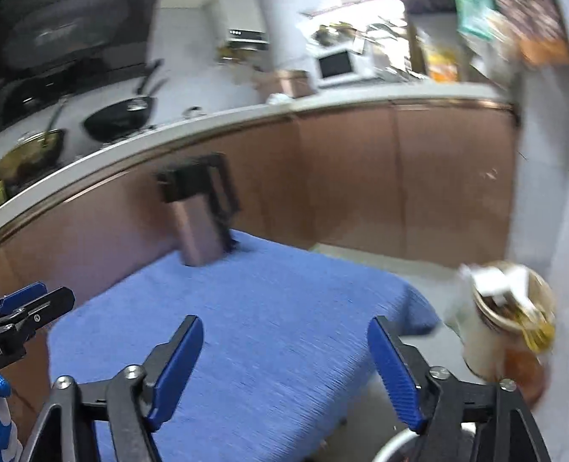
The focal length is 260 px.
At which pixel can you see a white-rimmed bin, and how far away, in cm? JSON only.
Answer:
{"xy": [381, 453], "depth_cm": 28.6}

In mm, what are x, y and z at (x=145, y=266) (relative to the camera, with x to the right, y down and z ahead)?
(-382, 93, 642)

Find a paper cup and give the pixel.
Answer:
(504, 326)

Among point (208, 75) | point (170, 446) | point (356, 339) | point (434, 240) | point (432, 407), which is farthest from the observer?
point (208, 75)

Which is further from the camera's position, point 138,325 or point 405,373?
point 138,325

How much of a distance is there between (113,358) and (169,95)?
1.30 m

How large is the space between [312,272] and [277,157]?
69.0 centimetres

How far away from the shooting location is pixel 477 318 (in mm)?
521

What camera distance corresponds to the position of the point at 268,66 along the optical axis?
5.156ft

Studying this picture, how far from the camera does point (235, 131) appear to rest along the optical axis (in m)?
0.87

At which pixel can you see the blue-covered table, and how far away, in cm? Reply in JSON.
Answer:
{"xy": [263, 335], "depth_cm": 35.0}

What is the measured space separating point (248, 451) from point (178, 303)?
0.33 metres

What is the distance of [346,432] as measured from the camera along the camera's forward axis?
0.53 m

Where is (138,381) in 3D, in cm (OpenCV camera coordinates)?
(-4.5, 4.5, 6.0)

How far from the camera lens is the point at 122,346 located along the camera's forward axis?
0.37m

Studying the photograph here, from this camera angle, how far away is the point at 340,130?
0.98m

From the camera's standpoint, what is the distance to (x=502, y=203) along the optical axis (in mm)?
671

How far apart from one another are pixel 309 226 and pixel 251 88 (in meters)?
1.03

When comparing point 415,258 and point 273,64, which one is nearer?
point 415,258

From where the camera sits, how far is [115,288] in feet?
1.86
